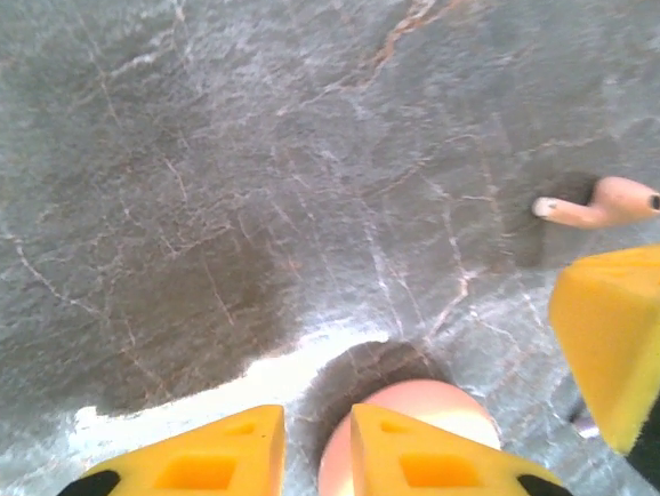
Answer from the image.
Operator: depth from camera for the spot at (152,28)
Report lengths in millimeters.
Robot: approx. 77 mm
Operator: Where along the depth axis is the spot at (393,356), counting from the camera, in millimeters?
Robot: approx. 119 mm
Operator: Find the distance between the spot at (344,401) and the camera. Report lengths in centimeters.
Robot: approx. 11.7 cm
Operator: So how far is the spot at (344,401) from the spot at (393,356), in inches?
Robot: approx. 0.7 in
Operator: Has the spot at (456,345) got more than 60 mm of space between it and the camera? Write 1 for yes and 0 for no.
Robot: 1
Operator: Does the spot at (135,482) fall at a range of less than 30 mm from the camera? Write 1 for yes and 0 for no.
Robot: 0
